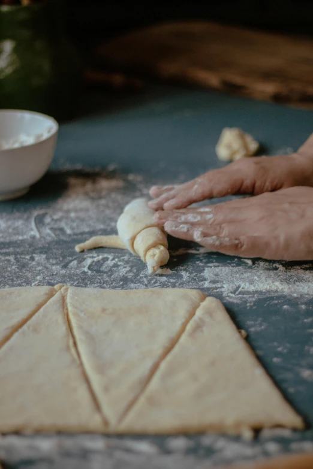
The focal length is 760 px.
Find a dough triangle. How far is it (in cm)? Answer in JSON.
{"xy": [209, 384], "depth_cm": 68.4}
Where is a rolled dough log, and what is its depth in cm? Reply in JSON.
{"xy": [136, 236], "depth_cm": 85.5}
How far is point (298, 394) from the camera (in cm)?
68.8
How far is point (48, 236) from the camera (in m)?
0.92
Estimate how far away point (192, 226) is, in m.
0.85
